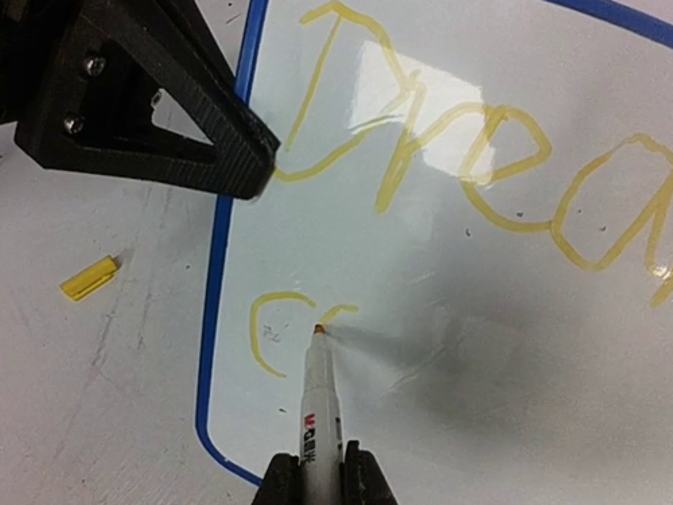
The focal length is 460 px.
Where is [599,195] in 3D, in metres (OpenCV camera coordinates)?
(0.068, -0.014, 0.106)

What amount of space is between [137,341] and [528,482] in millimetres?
223

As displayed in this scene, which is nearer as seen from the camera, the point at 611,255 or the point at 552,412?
the point at 611,255

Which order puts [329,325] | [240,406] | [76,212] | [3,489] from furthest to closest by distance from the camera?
[76,212] > [3,489] > [240,406] > [329,325]

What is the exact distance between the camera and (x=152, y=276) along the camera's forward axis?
283 mm

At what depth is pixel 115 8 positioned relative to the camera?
10.7 centimetres

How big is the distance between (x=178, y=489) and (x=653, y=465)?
0.709 feet

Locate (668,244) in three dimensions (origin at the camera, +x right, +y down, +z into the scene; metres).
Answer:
(0.088, -0.002, 0.102)

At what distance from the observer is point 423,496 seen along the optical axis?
160 mm

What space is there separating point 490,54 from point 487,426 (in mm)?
113

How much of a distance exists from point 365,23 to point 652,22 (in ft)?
0.25

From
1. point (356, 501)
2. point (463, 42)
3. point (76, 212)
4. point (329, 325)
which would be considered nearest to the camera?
point (356, 501)

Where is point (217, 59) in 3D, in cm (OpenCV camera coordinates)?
(-3.8, -6.2, 13.8)

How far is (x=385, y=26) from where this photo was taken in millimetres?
112

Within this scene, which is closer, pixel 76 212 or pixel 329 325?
pixel 329 325

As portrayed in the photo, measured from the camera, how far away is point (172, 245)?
0.30 metres

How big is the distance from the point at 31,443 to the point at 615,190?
30.8 cm

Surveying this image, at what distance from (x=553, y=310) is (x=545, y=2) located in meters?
0.08

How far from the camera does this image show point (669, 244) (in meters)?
0.10

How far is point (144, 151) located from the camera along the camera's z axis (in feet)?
0.44

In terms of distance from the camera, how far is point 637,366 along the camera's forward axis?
0.12 m

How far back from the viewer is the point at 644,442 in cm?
12.2

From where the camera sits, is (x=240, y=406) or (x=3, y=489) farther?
(x=3, y=489)
